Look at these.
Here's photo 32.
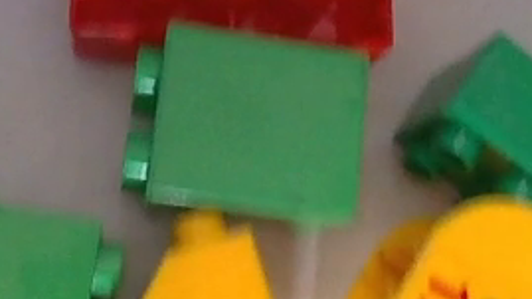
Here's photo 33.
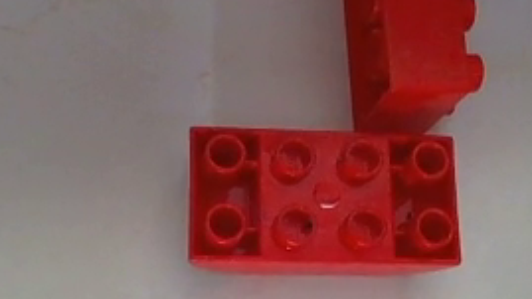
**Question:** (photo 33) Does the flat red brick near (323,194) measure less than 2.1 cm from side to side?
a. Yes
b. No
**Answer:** b

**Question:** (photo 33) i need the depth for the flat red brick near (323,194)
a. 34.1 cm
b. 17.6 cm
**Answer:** b

